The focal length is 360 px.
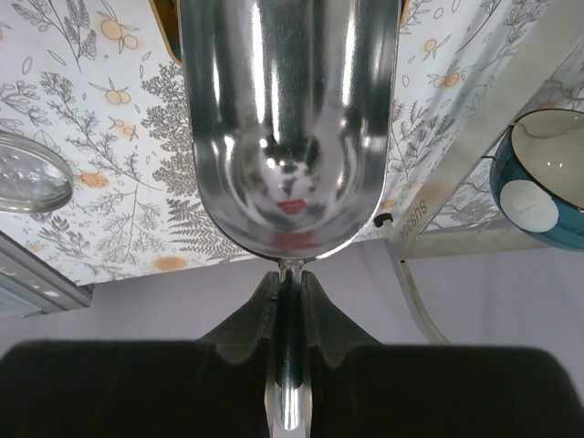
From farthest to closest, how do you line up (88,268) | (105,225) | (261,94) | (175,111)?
(88,268) > (105,225) > (175,111) > (261,94)

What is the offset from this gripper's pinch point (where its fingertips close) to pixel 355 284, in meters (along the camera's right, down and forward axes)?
(0.090, 0.067, 0.357)

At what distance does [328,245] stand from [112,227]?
1.031 feet

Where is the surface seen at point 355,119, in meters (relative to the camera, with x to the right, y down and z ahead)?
(0.018, -0.029, 0.102)

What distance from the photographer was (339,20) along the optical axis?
91 mm

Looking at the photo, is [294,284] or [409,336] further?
[409,336]

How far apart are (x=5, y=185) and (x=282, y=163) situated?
11.10 inches

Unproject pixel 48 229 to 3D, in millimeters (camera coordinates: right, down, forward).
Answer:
(-237, 6, 345)

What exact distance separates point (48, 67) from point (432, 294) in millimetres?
488

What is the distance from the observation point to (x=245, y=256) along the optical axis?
1.545 feet

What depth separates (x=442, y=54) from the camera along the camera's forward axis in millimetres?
253

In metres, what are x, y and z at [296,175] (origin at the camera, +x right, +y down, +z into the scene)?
(0.001, -0.014, 0.108)

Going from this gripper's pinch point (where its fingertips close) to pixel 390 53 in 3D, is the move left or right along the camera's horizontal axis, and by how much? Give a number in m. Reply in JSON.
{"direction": "right", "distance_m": 0.027}

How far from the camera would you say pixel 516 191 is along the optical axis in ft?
0.82

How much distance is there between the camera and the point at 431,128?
319mm

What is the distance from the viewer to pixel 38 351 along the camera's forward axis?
0.109 ft

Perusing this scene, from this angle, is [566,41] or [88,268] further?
[88,268]

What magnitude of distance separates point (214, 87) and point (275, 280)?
6.2 cm

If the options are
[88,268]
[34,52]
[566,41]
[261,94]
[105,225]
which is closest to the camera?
[261,94]

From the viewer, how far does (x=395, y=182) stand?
0.38 m

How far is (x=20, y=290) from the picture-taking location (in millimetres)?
439

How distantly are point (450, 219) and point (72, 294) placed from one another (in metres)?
0.51

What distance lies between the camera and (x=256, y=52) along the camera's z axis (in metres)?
0.09

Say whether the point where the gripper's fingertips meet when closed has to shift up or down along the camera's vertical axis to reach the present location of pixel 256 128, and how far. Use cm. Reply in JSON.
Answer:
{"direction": "up", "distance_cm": 4.6}

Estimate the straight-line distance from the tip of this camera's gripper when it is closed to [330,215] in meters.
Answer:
0.04

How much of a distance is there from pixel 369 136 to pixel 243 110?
1.45 inches

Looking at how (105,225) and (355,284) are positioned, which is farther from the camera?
(355,284)
